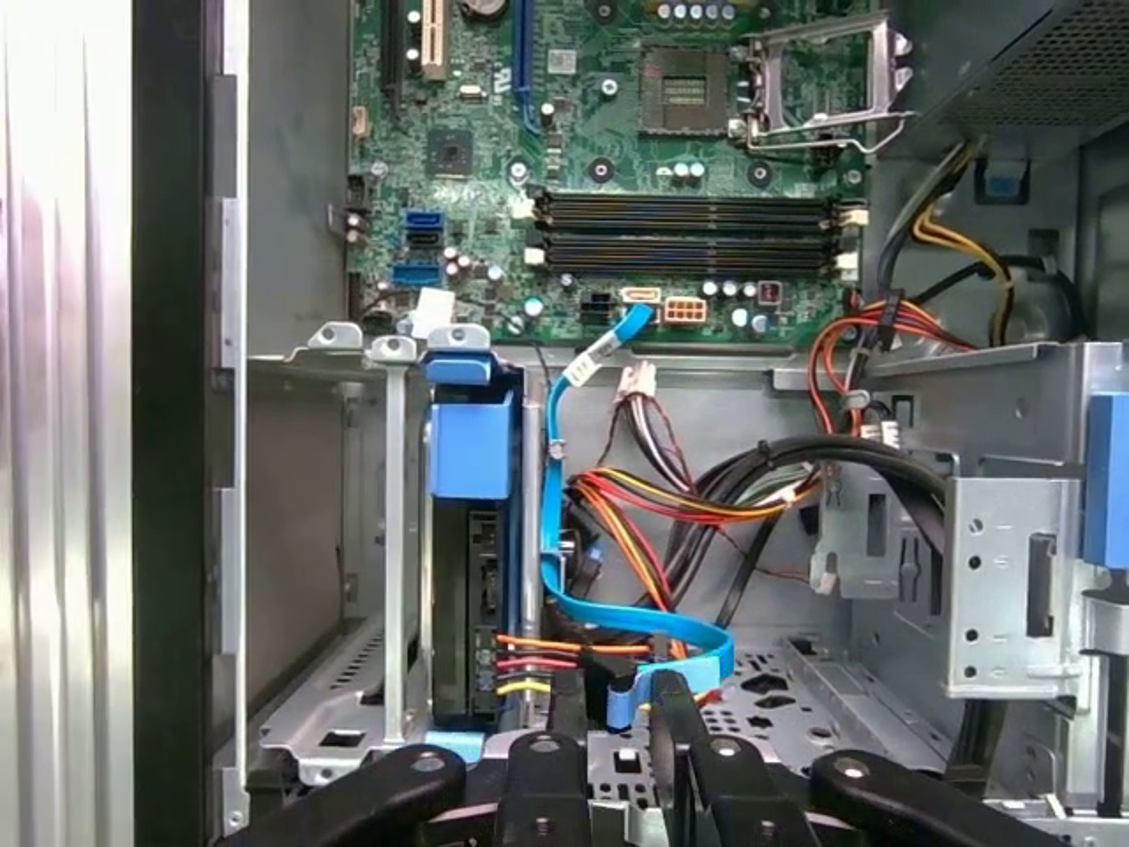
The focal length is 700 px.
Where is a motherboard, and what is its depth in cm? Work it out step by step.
Location: (554, 166)
Edge pixels: (350, 173), (865, 173)
Apparent span = 865 - 350 = 515 px
True span ≈ 24.5 cm
Distance = focal length * true span / apparent span = 700 * 24.5 / 515 = 33.3 cm
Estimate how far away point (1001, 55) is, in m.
0.244
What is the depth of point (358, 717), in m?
0.224
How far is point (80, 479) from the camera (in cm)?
35.8
